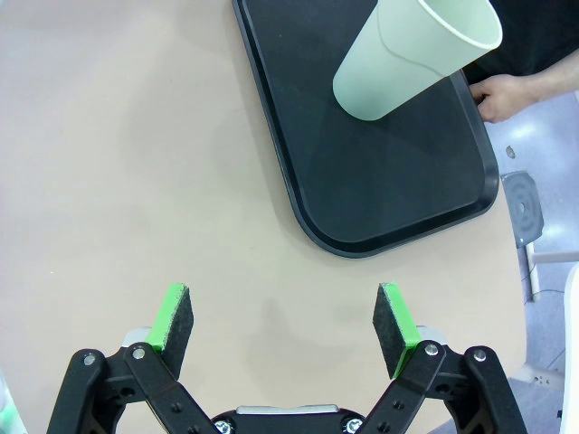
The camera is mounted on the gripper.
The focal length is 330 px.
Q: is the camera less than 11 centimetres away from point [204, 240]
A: no
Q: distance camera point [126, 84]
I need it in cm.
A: 26.8 centimetres
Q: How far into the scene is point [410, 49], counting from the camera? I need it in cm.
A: 19.0 centimetres
